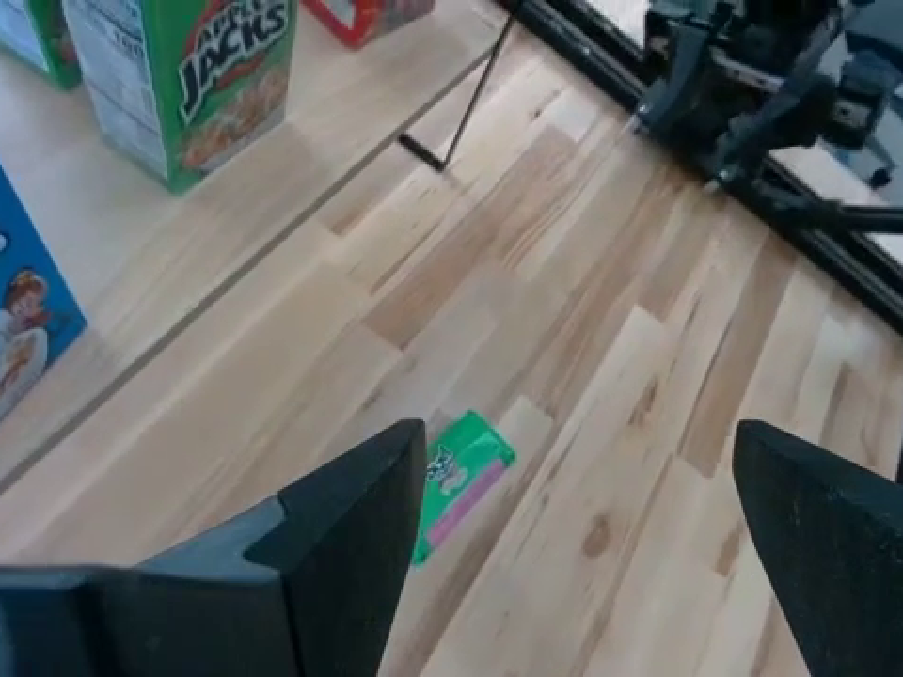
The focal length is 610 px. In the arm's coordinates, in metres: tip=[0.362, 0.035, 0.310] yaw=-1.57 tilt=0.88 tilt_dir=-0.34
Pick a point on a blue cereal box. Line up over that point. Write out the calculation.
Blue cereal box: at (4, 316)
Where the gripper would land: (355, 590)
Offset right in the picture ≈ -0.142 m
Offset up in the picture ≈ 0.061 m
Picture right, in the arm's axes = (cos(yaw), sin(yaw)) = (cos(-1.57), sin(-1.57)) = (0.001, -1.000)
Picture up, in the arm's axes = (-sin(yaw), cos(yaw)) = (1.000, 0.001)
Move = offset right · picture right + offset up · picture up = -0.142 · (0.001, -1.000) + 0.061 · (1.000, 0.001) = (0.061, 0.142) m
Goal = tip + move = (0.362, 0.035) + (0.061, 0.142) = (0.423, 0.177) m
Length of the move = √(0.061² + 0.142²) = 0.155 m
Lined up before the move (within 0.02 m)? 0.155 ≥ 0.02, so no
